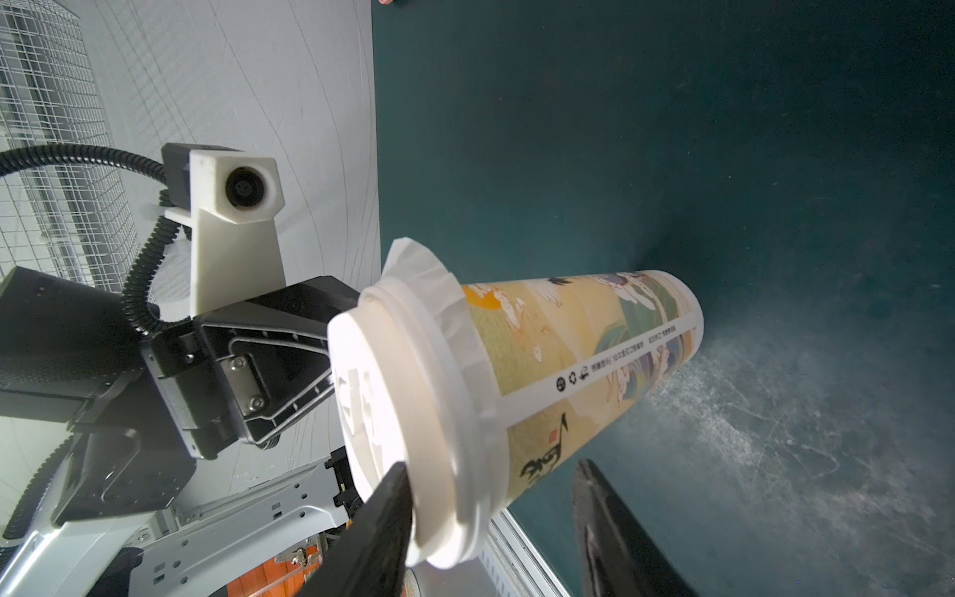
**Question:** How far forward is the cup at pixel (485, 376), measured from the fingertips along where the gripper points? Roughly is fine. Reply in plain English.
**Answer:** The approach depth from the fingertips to the cup at pixel (485, 376) is about 0.01 m.

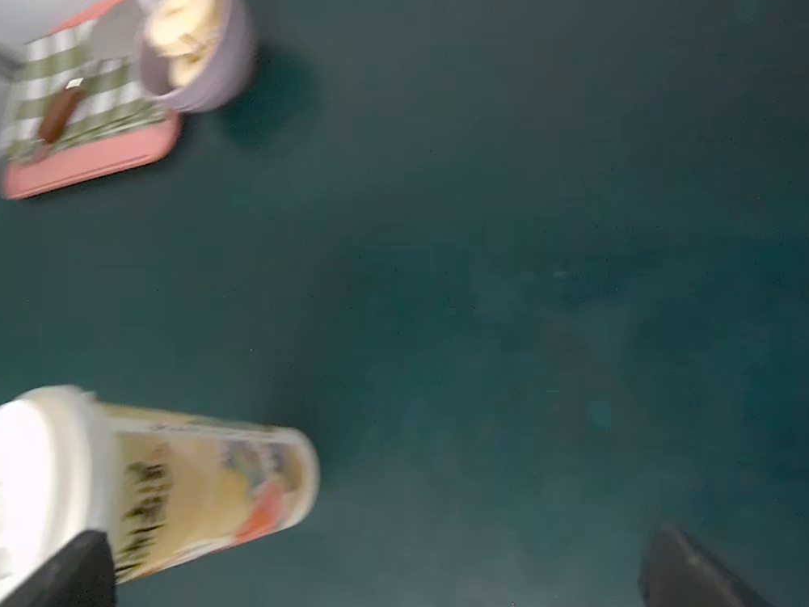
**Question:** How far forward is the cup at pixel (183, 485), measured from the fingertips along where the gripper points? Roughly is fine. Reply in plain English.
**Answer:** The approach depth from the fingertips to the cup at pixel (183, 485) is about 0.12 m.

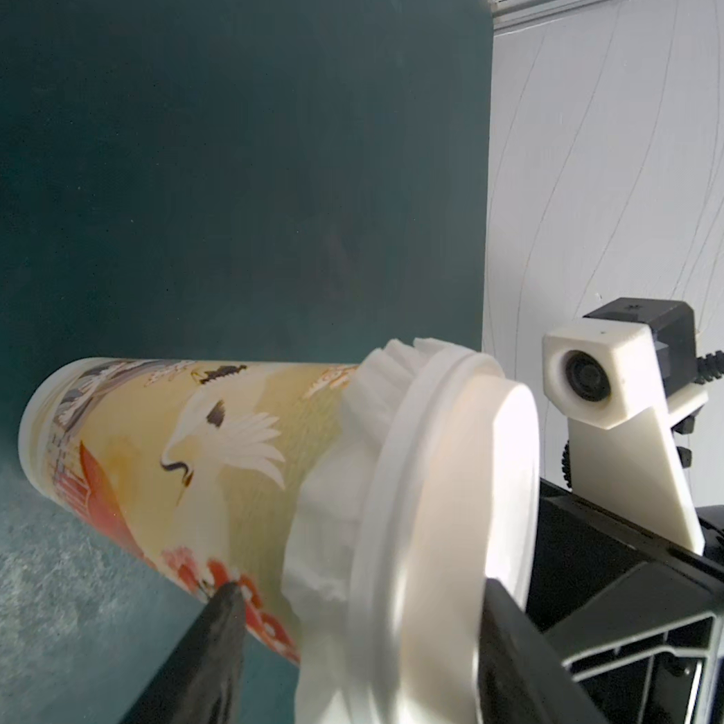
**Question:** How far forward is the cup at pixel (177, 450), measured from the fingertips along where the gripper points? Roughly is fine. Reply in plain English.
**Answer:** The approach depth from the fingertips to the cup at pixel (177, 450) is about 0.04 m.

